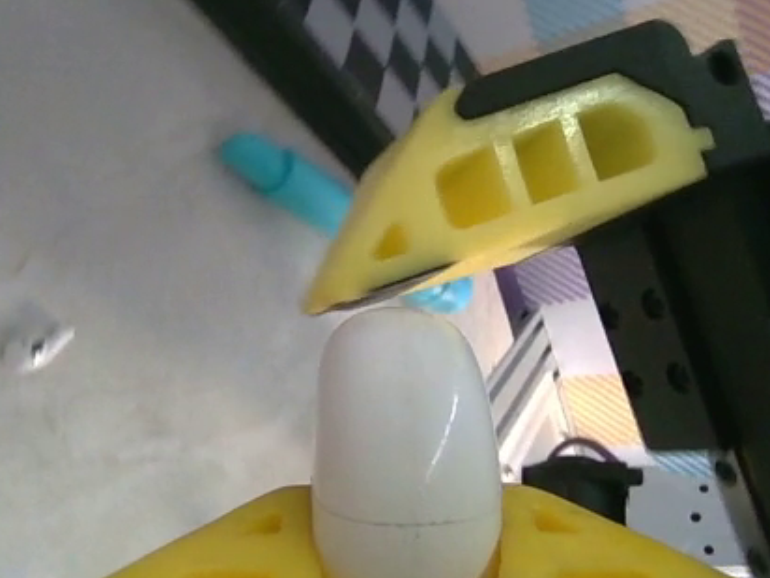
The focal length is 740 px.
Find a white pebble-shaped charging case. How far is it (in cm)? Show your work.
Location: (395, 461)
Edges: (311, 505), (501, 505)
Size in the image = 501 - 311 = 190 px
Actual size ≈ 1.9 cm
Depth = focal length * actual size / size in the image = 740 * 1.9 / 190 = 7.4 cm
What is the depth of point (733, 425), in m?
0.147
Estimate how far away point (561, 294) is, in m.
0.776
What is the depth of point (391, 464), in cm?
7.2
